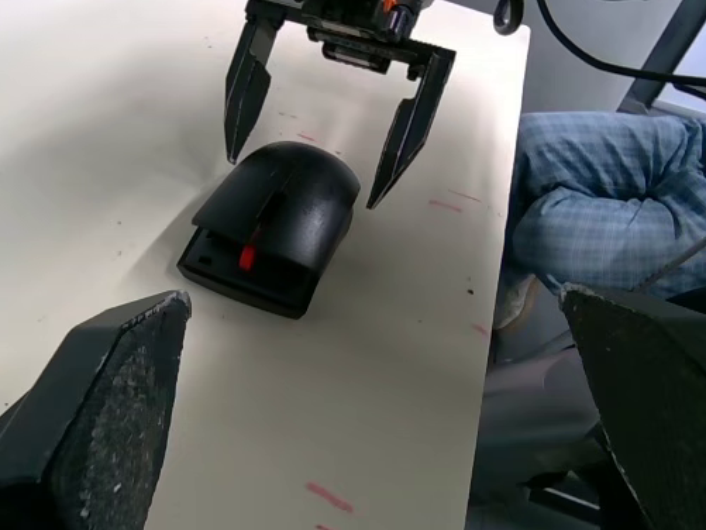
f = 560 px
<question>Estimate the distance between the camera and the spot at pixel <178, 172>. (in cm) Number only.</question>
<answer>29.0</answer>
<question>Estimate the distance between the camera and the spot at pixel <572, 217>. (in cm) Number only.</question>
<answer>89.4</answer>
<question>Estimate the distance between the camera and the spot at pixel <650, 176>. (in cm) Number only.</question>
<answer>92.3</answer>
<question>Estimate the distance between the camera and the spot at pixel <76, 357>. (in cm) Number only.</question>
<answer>6.7</answer>
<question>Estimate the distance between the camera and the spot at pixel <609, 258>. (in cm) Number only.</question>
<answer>87.7</answer>
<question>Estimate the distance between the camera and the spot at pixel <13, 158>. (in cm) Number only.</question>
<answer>26.9</answer>
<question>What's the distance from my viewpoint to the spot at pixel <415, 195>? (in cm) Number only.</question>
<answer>33.1</answer>
